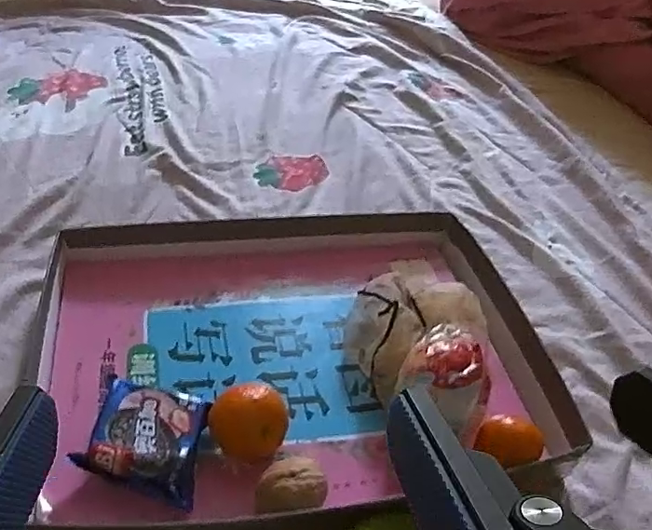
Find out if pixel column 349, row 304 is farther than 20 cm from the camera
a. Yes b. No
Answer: a. Yes
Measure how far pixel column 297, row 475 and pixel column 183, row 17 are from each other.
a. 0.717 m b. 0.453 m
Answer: a. 0.717 m
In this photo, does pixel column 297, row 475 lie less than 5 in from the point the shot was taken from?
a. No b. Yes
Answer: a. No
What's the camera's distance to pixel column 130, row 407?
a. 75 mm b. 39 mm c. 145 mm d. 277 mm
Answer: d. 277 mm
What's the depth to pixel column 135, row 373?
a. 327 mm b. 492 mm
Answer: a. 327 mm
